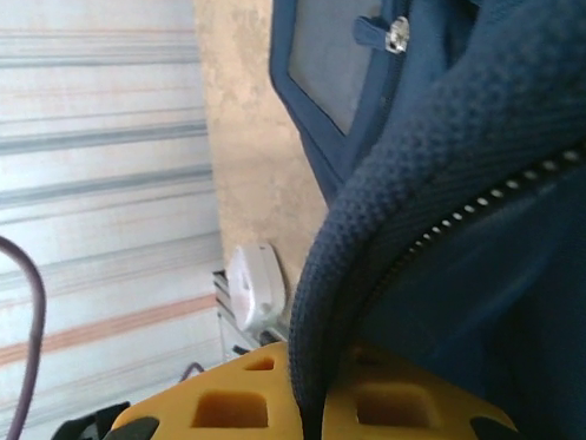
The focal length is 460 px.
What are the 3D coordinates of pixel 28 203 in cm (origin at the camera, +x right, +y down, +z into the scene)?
(-37.8, -2.4, 67.6)

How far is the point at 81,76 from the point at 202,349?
494mm

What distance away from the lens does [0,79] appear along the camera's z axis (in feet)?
2.067

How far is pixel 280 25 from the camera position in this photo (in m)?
0.290

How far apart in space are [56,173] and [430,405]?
72.3 cm

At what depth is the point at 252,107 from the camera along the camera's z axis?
53.1 centimetres

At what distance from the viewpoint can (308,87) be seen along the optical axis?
0.279 meters

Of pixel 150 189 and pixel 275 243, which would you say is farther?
pixel 150 189

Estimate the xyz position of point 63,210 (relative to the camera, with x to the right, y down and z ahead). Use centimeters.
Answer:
(-34.0, -1.5, 69.8)

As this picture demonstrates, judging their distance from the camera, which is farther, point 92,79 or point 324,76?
point 92,79

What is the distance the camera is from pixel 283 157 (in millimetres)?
484

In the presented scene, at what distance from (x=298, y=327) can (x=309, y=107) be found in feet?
0.762

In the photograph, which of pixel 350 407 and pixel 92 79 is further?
pixel 92 79

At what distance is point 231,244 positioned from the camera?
0.704 meters

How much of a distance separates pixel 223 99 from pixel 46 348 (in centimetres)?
46.8

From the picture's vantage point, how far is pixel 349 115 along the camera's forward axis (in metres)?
0.246

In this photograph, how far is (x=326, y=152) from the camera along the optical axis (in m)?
0.271

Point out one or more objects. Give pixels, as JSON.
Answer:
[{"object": "clear-window pocket", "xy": [334, 50]}]
